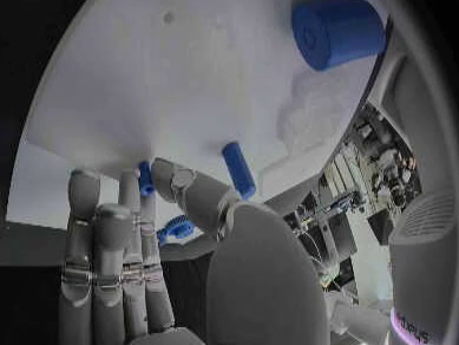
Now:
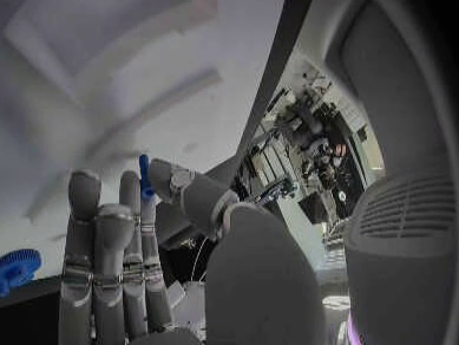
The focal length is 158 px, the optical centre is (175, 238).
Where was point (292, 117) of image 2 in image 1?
[361, 124]
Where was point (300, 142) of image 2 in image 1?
[370, 152]
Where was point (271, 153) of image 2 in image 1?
[342, 162]
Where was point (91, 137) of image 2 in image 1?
[270, 162]
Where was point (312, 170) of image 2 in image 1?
[381, 184]
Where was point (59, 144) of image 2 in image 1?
[259, 162]
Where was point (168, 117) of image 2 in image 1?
[299, 157]
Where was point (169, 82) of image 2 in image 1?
[305, 144]
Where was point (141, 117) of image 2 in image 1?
[290, 157]
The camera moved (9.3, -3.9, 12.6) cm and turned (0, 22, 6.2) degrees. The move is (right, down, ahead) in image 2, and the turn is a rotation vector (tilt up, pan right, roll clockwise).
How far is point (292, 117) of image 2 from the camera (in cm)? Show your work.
Same point in image 1: (361, 124)
Lens distortion: too large to triangulate
Depth ≈ 164.5 cm
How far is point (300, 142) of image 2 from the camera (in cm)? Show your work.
Same point in image 1: (370, 152)
Lens distortion: too large to triangulate
Depth ≈ 164.8 cm
